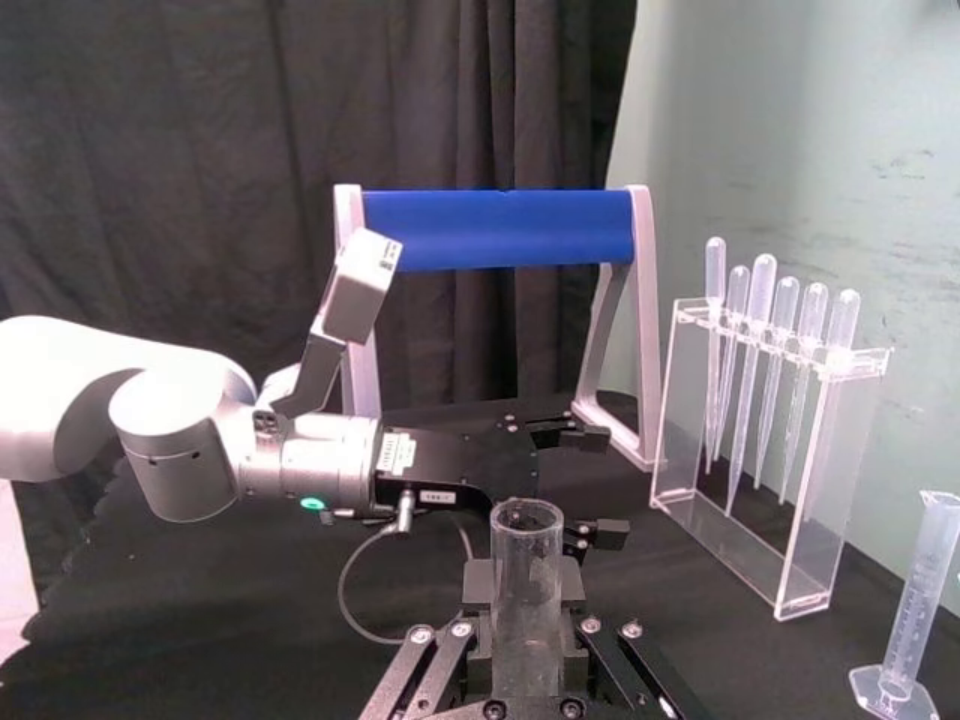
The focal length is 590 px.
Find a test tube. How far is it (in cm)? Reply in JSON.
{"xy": [521, 581], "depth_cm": 14.5}
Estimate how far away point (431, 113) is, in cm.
100.9
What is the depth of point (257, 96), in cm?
100.6
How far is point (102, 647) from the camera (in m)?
0.38
